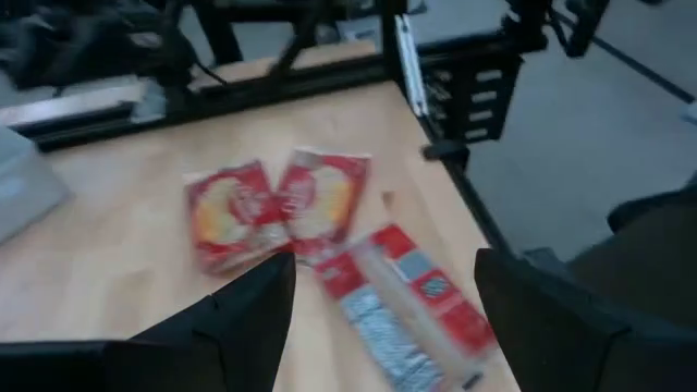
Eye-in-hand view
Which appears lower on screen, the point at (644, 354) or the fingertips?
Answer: the point at (644, 354)
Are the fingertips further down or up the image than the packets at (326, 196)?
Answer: down
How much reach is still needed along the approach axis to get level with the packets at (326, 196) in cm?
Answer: 31.0 centimetres
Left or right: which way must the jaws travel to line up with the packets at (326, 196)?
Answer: left
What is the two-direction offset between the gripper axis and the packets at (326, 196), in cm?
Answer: left 4.2 centimetres and down 8.8 centimetres
